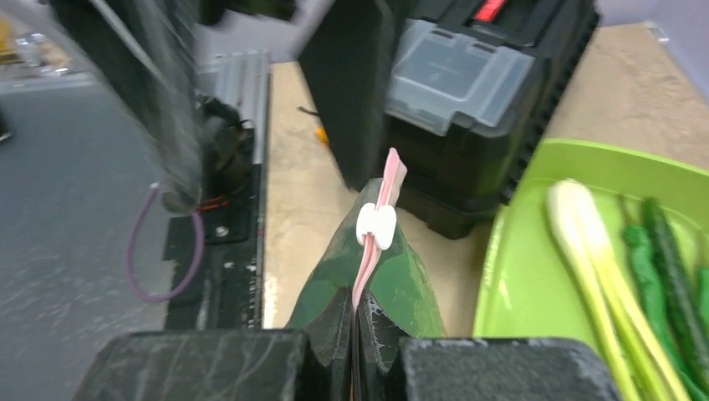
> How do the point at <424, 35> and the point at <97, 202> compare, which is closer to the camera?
The point at <424, 35>
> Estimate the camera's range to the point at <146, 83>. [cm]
~10.5 cm
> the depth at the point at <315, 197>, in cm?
~53.1 cm
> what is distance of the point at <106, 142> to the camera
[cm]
~59.9 cm
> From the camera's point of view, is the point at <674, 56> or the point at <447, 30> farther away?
The point at <674, 56>
